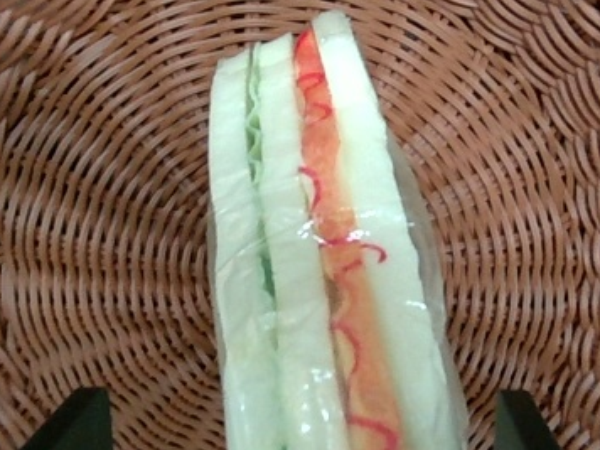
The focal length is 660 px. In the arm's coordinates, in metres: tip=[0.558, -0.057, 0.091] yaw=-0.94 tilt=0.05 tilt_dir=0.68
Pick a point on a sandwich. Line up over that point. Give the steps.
Sandwich: pixel (332, 302)
Where the gripper would land: (308, 400)
Offset right in the picture ≈ 0.007 m
Offset up in the picture ≈ 0.030 m
Picture right, in the arm's axes = (cos(yaw), sin(yaw)) = (cos(-0.94), sin(-0.94)) = (0.590, -0.808)
Picture up, in the arm's axes = (-sin(yaw), cos(yaw)) = (0.808, 0.590)
Move = offset right * picture right + offset up * picture up = 0.007 * (0.590, -0.808) + 0.030 * (0.808, 0.590) = (0.028, 0.012) m
New position = tip + move = (0.558, -0.057) + (0.028, 0.012) = (0.586, -0.045) m
Distance to move = sqrt(0.028^2 + 0.012^2) = 0.030 m
Already lined up (within 0.02 m)? 0.030 >= 0.02, so no
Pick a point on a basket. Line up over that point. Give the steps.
Basket: pixel (16, 115)
Where the gripper would land: (308, 400)
Offset right in the picture ≈ -0.108 m
Offset up in the picture ≈ 0.073 m
Picture right, in the arm's axes = (cos(yaw), sin(yaw)) = (cos(-0.94), sin(-0.94)) = (0.590, -0.808)
Picture up, in the arm's axes = (-sin(yaw), cos(yaw)) = (0.808, 0.590)
Move = offset right * picture right + offset up * picture up = -0.108 * (0.590, -0.808) + 0.073 * (0.808, 0.590) = (-0.005, 0.130) m
New position = tip + move = (0.558, -0.057) + (-0.005, 0.130) = (0.553, 0.073) m
Distance to move = sqrt((-0.005)^2 + 0.130^2) = 0.130 m
Already lined up (within 0.02 m)? 0.130 >= 0.02, so no
